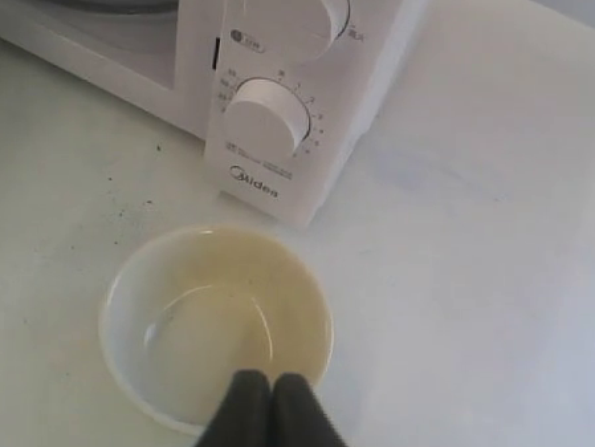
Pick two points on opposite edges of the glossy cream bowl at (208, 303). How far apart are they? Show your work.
True size ≈ 12.6 cm
Edges: (107, 364), (314, 279)
Apparent size = √((314 − 107)² + (364 − 279)²) = 224 px
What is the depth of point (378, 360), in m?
0.417
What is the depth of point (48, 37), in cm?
45.2
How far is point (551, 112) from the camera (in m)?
0.573
